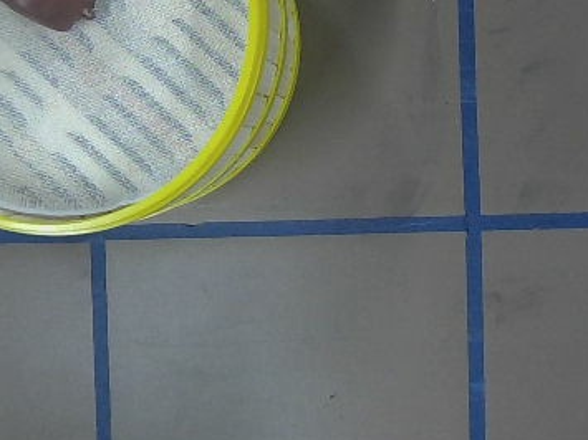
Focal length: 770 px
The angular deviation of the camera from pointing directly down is 11 deg.
